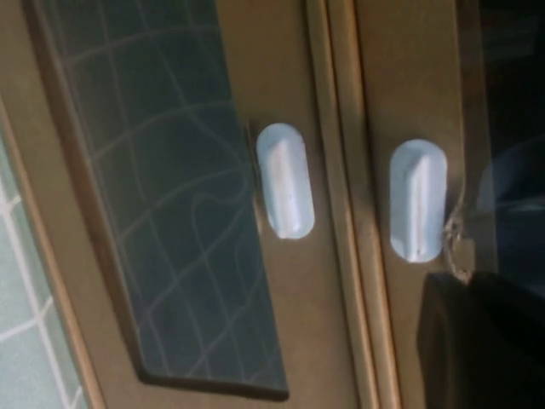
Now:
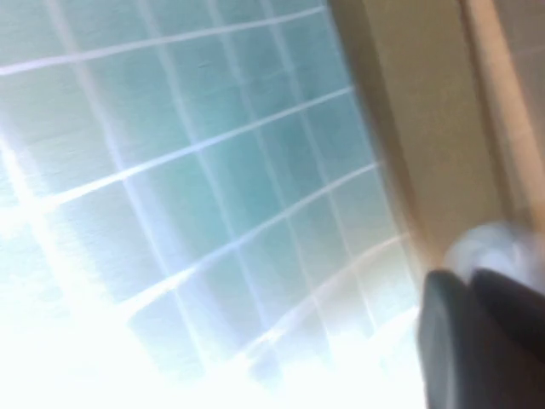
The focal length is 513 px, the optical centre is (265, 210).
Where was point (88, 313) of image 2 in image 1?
out of view
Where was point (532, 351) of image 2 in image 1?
on the gripper
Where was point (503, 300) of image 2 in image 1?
on the gripper
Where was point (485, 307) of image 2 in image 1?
on the gripper
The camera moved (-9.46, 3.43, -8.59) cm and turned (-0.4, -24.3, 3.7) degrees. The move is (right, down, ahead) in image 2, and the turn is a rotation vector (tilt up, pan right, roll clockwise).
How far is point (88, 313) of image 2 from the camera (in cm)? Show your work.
Match in image 1: out of view, so can't triangulate
Estimated depth: about 20.2 cm
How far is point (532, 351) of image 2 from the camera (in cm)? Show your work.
Match in image 1: it moves with the camera, so can't triangulate
Estimated depth: about 7.8 cm
